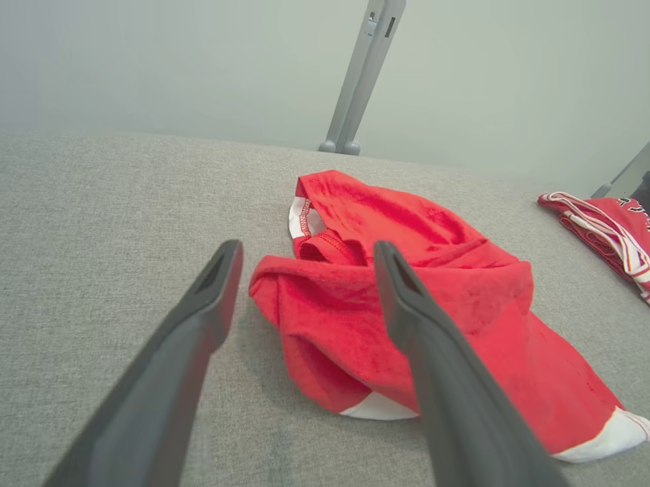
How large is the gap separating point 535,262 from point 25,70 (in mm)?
793

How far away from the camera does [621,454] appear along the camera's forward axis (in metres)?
0.243

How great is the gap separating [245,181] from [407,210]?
0.159m

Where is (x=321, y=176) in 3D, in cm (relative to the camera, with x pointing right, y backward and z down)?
(-0.3, -27.8, -5.7)

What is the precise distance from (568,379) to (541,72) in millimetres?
807

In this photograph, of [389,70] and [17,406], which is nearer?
[17,406]

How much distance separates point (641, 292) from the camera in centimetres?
40.3

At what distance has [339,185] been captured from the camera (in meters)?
0.276

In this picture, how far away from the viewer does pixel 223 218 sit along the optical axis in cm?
27.5

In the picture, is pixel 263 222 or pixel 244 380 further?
pixel 263 222

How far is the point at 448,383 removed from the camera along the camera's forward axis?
0.214 ft

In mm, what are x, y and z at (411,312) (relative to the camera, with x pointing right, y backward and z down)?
(20, -80, 16)

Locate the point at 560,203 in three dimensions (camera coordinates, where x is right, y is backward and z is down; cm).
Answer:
(32.0, -46.8, -5.5)

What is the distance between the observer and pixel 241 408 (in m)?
0.181

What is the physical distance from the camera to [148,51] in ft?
1.707

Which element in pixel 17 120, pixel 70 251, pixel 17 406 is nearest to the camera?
pixel 17 406

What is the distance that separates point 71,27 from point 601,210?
83.0cm

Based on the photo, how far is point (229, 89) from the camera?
1.984 feet

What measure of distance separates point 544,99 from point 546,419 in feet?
2.900

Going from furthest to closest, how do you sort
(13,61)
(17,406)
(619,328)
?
1. (13,61)
2. (619,328)
3. (17,406)

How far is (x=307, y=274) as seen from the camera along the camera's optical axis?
0.161m

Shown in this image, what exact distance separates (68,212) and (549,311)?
417 mm

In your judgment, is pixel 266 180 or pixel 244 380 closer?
pixel 244 380
